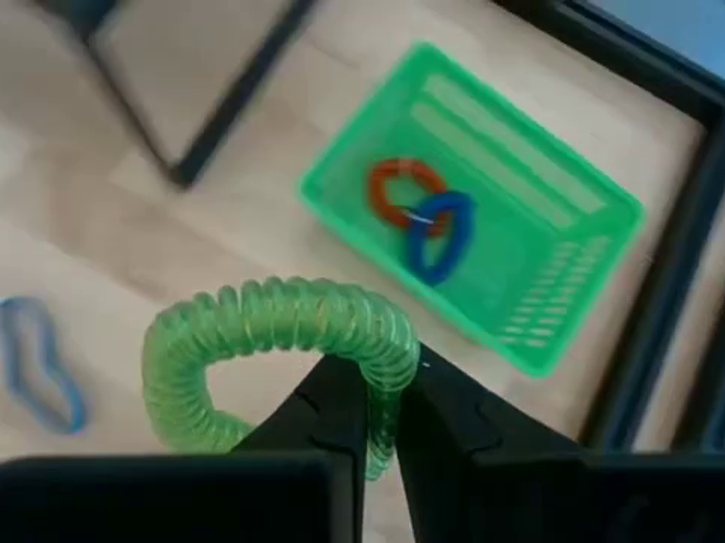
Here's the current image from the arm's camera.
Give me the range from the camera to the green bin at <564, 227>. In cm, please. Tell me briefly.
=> About 30.8 cm.
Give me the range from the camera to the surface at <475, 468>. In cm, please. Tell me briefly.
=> About 6.0 cm.
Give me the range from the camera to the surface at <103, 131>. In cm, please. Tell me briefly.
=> About 28.2 cm.
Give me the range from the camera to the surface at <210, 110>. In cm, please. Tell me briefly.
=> About 29.5 cm.
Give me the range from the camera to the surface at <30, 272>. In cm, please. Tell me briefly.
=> About 26.0 cm.
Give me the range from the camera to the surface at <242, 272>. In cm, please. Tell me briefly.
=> About 28.1 cm.
